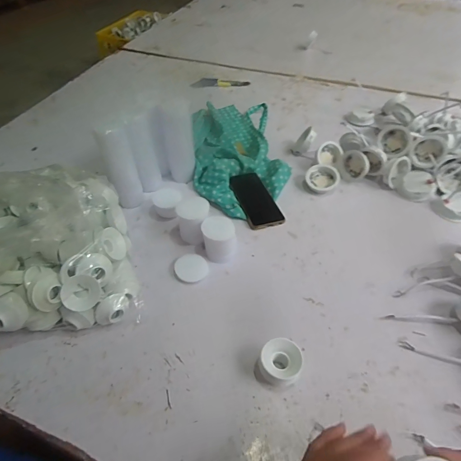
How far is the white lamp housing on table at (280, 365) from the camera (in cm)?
48.4
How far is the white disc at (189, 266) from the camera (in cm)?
62.4
